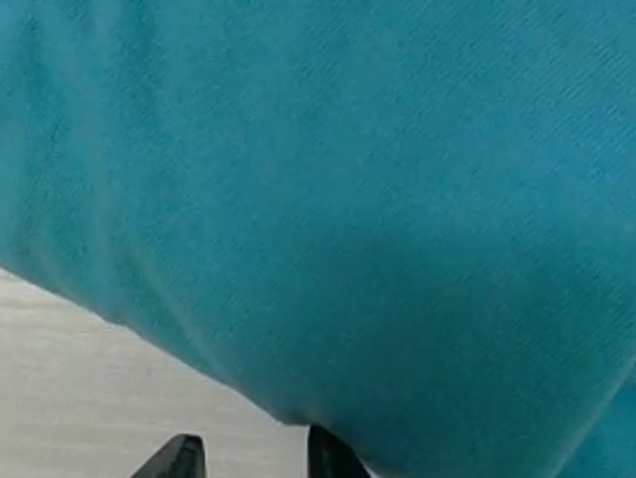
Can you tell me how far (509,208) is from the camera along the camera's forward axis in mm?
105

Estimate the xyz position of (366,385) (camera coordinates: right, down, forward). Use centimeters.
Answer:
(0.6, 1.9, 12.0)

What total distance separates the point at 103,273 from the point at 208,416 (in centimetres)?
6.7

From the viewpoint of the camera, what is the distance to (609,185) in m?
0.101

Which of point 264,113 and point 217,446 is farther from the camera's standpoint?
point 217,446

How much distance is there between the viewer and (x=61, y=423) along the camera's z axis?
0.191 metres

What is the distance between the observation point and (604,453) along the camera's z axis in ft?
0.439

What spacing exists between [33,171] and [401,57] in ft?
0.167

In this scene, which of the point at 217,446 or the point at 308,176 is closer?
the point at 308,176

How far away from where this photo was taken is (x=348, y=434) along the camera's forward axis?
13.0 centimetres

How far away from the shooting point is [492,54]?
4.12 inches

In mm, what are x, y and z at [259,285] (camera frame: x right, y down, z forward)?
(-7, 6, 116)

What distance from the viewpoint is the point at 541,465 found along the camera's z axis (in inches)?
4.56

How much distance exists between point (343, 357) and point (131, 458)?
3.53 inches

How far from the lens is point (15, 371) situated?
190 mm

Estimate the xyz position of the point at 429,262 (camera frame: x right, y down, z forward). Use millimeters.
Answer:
(13, 3, 110)

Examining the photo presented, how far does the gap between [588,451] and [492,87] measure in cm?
5.8

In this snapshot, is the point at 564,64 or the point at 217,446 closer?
the point at 564,64

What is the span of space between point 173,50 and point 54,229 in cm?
3.1

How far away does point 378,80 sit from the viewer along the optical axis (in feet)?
0.353
